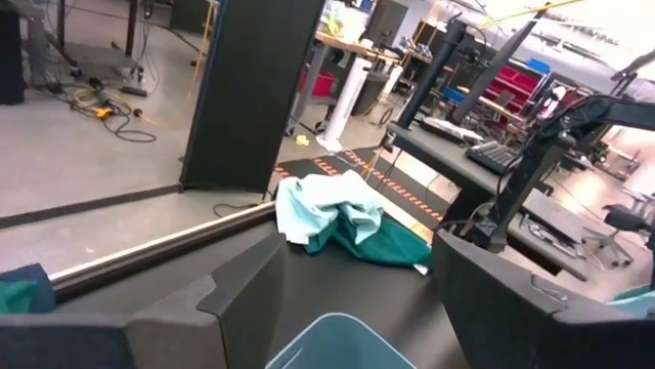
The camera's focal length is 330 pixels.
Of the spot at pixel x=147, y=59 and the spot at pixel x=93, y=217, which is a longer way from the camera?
The spot at pixel x=147, y=59.
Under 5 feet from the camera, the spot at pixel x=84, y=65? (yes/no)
No.
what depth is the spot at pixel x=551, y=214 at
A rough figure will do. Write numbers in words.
Four feet.
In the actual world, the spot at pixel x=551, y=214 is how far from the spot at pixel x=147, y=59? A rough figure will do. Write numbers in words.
Thirteen feet.
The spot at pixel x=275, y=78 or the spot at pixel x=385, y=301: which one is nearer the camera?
The spot at pixel x=385, y=301.
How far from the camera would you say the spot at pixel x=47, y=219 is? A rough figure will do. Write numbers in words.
Five feet.
